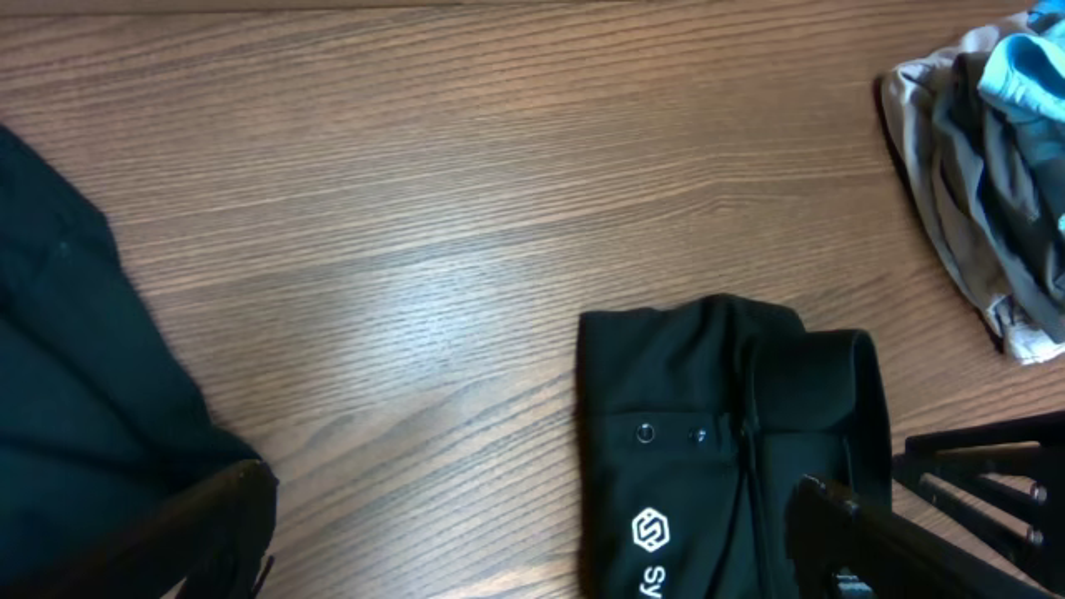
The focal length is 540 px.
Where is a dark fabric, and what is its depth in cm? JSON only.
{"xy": [716, 368], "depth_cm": 36.2}
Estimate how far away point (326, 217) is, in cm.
33.2
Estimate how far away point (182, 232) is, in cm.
30.7
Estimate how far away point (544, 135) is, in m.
0.384
